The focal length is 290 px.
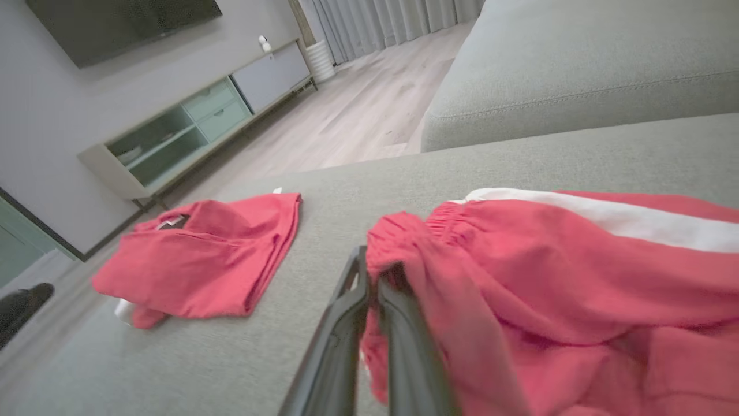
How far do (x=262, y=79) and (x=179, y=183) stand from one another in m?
1.082

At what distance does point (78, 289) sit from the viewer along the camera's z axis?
1.405 meters

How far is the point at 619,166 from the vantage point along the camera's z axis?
0.214 metres

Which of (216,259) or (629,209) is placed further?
(216,259)

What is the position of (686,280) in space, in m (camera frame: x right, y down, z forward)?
(0.120, 0.019, 0.102)

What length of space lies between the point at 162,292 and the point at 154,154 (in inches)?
77.35

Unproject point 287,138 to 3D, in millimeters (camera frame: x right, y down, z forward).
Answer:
(-578, -651, 1998)

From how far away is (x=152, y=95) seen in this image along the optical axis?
1.936 m

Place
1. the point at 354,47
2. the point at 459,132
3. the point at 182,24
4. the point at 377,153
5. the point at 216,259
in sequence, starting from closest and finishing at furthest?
the point at 216,259 < the point at 459,132 < the point at 377,153 < the point at 182,24 < the point at 354,47

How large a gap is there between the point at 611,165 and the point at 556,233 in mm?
143

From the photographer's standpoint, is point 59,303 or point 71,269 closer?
point 59,303

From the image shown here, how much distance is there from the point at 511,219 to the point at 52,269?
2759 mm

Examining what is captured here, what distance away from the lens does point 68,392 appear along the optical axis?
279 mm

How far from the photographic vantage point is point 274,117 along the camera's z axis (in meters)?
2.705

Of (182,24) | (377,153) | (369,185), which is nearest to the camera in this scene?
(369,185)

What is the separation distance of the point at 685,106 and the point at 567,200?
0.407 metres

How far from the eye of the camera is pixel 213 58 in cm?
233.7

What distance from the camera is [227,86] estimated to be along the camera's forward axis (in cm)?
209.0

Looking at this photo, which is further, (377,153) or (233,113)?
(233,113)

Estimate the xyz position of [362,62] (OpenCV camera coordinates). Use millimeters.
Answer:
(-89, -1946, 3256)

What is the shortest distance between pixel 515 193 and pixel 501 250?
0.057 m

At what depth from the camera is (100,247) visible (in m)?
1.700

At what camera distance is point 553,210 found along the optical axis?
5.43 inches
